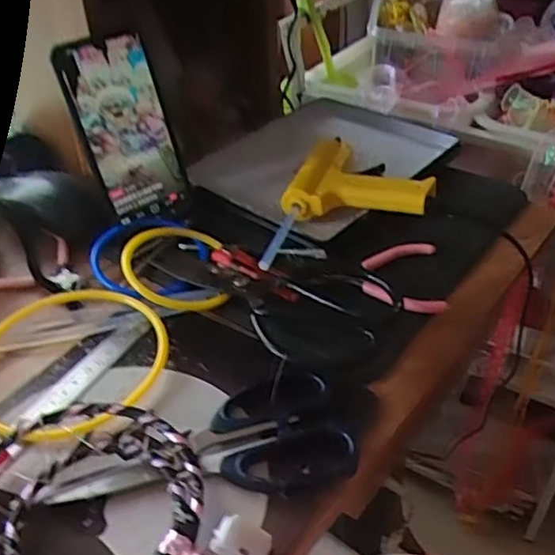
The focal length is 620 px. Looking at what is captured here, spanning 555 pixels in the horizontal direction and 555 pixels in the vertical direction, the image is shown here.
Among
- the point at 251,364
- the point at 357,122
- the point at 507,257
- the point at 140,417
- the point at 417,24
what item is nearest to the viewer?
the point at 140,417

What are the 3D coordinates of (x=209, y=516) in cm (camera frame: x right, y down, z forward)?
(-3.6, 12.5, 32.4)

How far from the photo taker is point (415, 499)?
3.547 feet

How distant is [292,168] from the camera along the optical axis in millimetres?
625

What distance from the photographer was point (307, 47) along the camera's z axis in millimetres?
831

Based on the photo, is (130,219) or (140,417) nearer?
(140,417)

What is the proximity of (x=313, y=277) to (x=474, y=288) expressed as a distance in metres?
0.126

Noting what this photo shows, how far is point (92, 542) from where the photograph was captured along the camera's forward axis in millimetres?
327

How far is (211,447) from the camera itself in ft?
1.195

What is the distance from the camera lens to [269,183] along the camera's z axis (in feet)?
1.974

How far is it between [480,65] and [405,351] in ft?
1.599

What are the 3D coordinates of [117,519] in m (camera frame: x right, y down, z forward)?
(-0.086, 0.130, 0.334)

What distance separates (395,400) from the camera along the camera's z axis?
1.308 feet

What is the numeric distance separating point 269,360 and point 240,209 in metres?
0.179

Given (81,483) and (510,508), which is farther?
(510,508)

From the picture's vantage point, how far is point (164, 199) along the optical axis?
54.4 centimetres

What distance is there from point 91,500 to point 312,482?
122mm

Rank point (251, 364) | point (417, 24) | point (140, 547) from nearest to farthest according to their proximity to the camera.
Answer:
point (140, 547) → point (251, 364) → point (417, 24)

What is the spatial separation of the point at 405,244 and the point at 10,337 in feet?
1.003

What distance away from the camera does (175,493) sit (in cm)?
33.2

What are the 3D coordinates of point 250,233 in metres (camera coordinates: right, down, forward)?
(-0.024, -0.038, 0.545)

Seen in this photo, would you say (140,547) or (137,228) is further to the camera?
(137,228)

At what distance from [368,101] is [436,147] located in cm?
12.2
